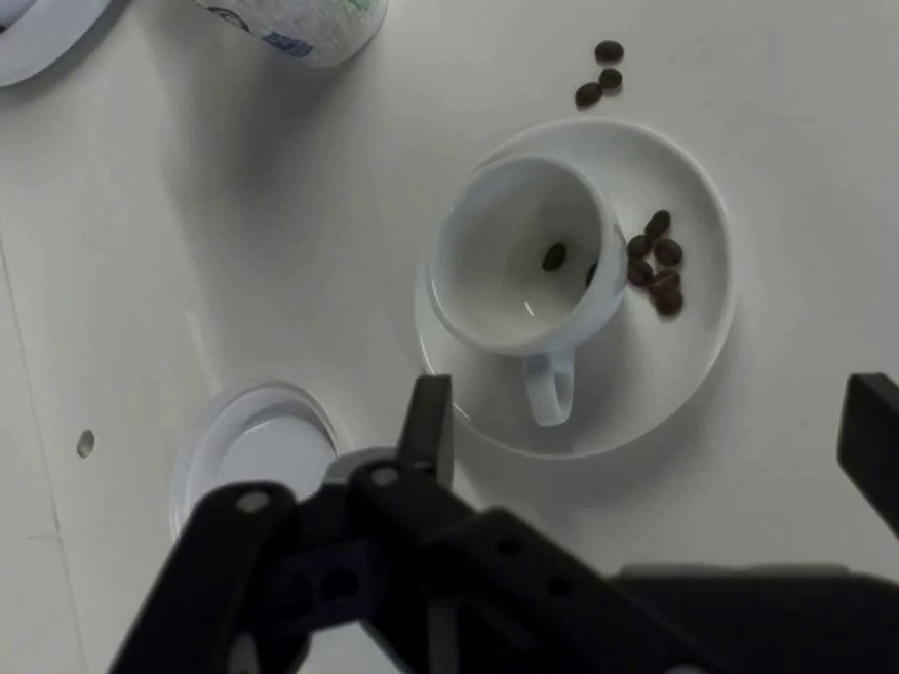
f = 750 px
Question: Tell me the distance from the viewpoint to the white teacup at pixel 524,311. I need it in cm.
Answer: 27.6

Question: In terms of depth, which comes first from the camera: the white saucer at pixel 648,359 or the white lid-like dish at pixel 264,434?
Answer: white saucer

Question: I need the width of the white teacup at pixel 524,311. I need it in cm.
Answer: 6.6

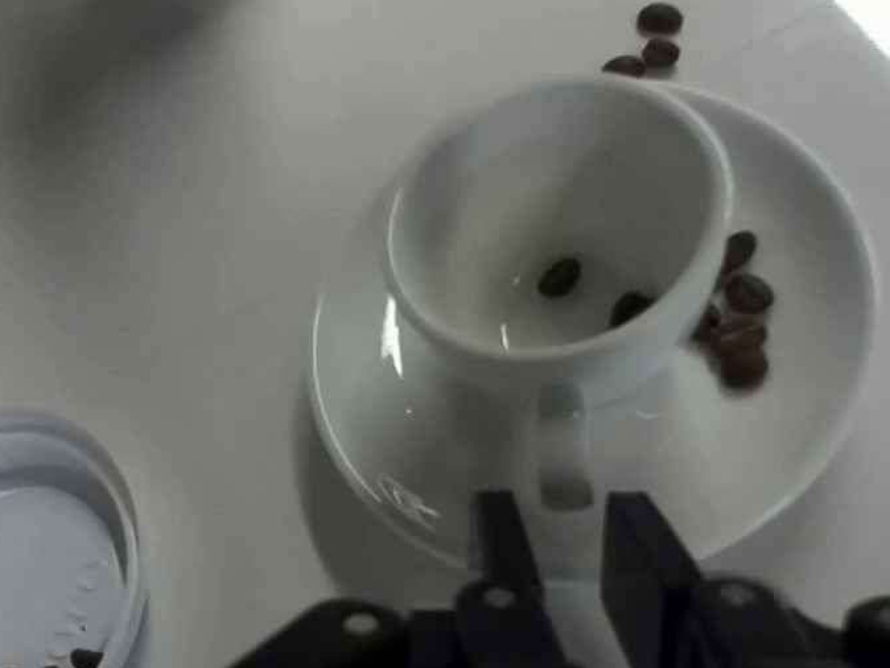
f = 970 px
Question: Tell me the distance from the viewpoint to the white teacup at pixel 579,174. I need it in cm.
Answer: 19.1

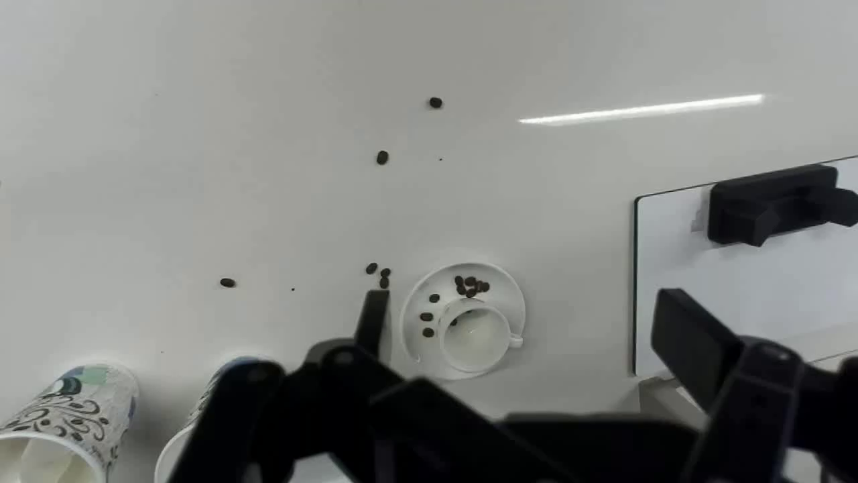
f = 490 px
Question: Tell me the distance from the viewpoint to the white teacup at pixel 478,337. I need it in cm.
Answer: 47.3

